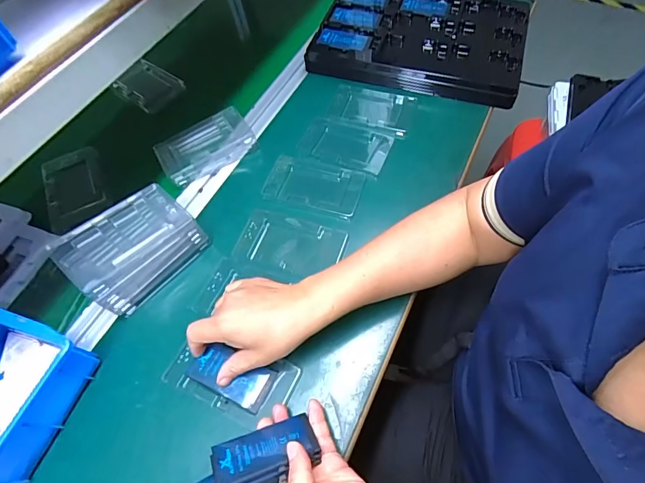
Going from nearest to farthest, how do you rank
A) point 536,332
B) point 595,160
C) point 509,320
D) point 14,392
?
1. point 595,160
2. point 536,332
3. point 509,320
4. point 14,392

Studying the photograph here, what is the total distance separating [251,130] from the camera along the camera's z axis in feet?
1.852

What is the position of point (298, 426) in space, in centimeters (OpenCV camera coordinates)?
(-2.0, 17.1, 36.9)

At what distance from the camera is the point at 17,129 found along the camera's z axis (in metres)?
0.342

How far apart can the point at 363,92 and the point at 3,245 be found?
1.696 feet

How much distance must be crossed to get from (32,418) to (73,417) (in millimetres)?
47

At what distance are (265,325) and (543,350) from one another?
0.231m

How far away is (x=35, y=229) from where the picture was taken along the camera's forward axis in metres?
0.529

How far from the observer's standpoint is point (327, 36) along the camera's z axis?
0.627 metres

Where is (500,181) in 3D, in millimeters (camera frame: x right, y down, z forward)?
(171, -57, 352)

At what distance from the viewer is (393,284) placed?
401 millimetres

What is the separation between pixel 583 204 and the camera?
23.5cm

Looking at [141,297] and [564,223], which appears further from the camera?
[141,297]

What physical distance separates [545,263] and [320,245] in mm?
277

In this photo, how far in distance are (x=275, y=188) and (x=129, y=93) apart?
310 millimetres

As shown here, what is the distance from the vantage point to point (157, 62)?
671 millimetres

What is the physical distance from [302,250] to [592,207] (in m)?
0.325

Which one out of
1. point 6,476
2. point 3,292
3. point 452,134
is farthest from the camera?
point 452,134

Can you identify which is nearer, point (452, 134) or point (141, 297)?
point (141, 297)

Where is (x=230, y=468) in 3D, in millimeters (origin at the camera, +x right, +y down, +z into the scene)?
(-73, 187, 334)

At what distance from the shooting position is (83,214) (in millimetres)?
541

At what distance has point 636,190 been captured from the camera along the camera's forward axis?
202 mm
